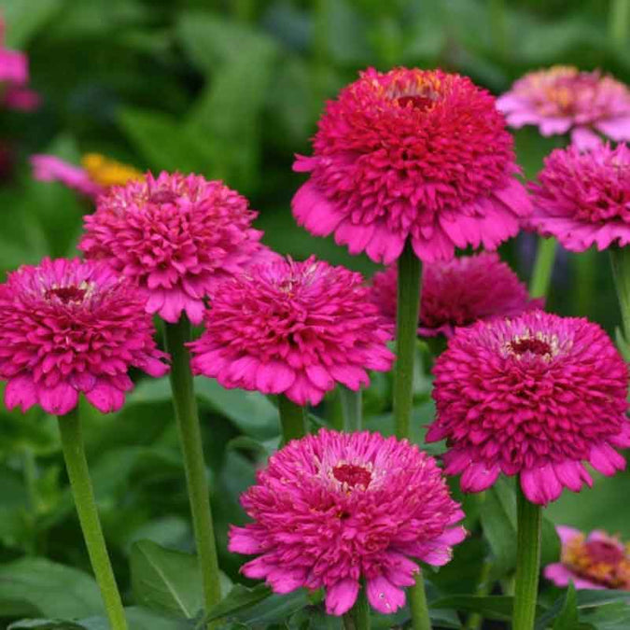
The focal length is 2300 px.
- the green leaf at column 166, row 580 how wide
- 32mm.
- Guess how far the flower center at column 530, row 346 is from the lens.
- 695mm.
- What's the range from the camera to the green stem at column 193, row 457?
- 746mm.
